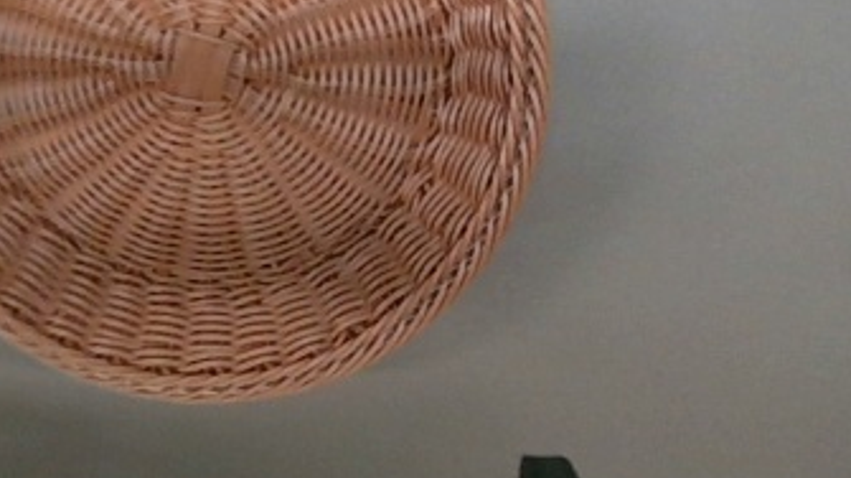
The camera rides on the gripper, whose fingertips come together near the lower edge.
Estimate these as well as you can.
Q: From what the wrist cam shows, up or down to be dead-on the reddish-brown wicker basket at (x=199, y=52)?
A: It's up.
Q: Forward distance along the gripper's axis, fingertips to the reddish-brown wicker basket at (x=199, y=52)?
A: Estimated 11.6 in.
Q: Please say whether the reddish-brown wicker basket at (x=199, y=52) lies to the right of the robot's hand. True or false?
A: False
